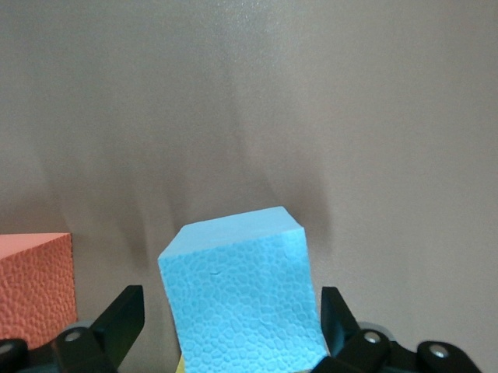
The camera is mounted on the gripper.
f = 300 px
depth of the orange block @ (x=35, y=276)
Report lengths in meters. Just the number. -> 0.148
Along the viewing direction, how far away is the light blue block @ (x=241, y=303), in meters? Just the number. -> 0.114
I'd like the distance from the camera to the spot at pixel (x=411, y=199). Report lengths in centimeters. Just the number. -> 18.0
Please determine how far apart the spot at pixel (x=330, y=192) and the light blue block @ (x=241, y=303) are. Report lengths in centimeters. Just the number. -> 9.2
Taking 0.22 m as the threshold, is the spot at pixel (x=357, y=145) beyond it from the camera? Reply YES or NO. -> NO
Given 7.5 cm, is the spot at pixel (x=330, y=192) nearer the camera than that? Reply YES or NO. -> NO
